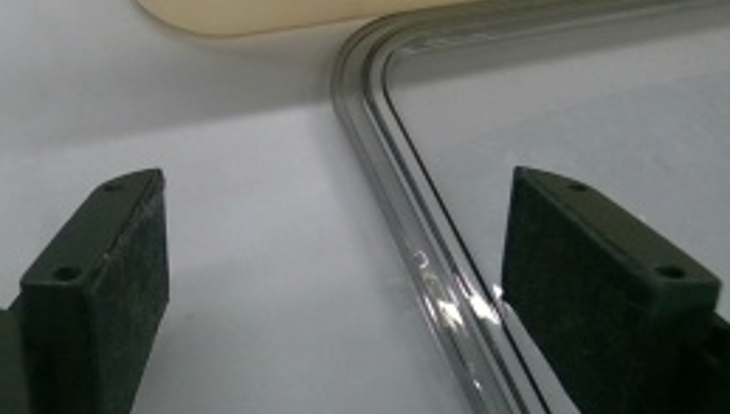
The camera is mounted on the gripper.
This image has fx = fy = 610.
Prompt: i need the depth for the point at (300, 52)
Tell me briefly.
Response: The point at (300, 52) has a depth from the camera of 156 millimeters.

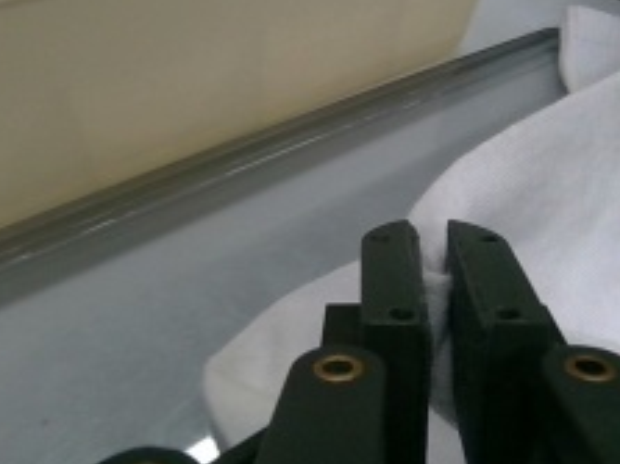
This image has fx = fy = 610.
Prompt: i need the depth for the point at (109, 323)
Tell me briefly.
Response: The point at (109, 323) has a depth from the camera of 176 millimeters.

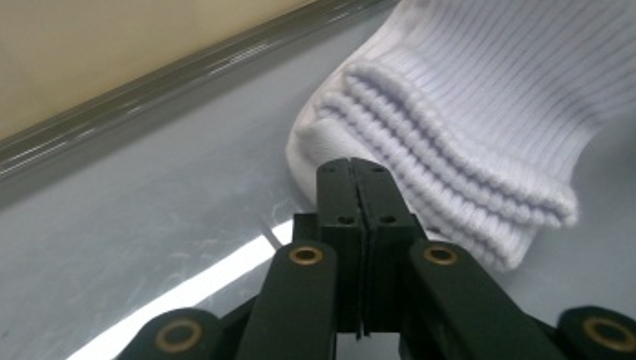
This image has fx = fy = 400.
Prompt: i need the depth for the point at (50, 247)
Tell me briefly.
Response: The point at (50, 247) has a depth from the camera of 122 millimeters.

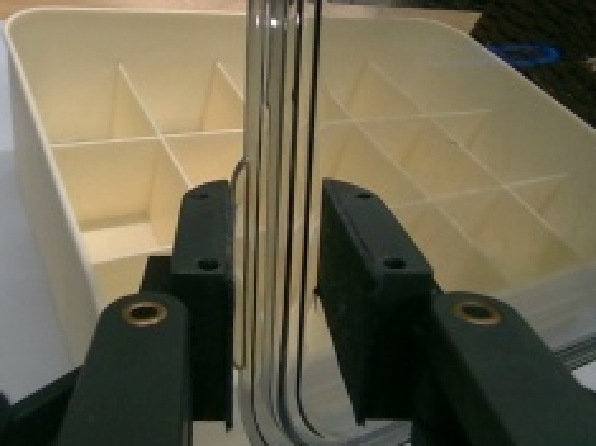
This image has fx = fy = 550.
Prompt: i need the depth for the point at (110, 79)
Tell me briefly.
Response: The point at (110, 79) has a depth from the camera of 271 millimeters.

